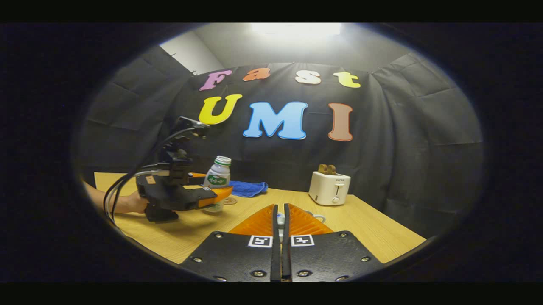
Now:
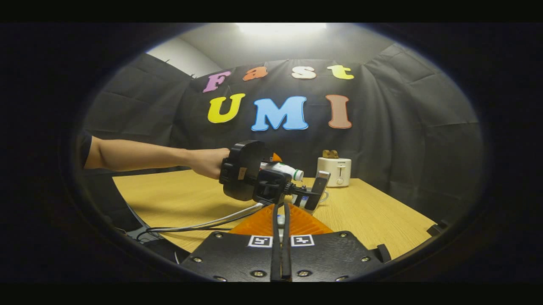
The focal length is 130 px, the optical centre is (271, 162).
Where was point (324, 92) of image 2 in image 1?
[327, 100]
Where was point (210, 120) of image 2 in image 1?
[201, 121]
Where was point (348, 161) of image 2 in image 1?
[348, 178]
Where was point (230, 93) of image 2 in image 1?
[226, 93]
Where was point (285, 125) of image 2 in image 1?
[280, 133]
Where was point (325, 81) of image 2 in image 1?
[329, 88]
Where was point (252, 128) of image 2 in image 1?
[244, 133]
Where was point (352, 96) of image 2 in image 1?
[356, 106]
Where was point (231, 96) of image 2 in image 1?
[227, 97]
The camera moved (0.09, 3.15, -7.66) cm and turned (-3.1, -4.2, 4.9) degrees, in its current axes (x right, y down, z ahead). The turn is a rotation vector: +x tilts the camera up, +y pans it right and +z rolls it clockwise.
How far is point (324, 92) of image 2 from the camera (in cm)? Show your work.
Same point in image 1: (327, 100)
Lens distortion: too large to triangulate
Estimated depth ~ 69.1 cm
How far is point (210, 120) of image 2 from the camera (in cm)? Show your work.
Same point in image 1: (201, 121)
Lens distortion: too large to triangulate
Estimated depth ~ 88.3 cm
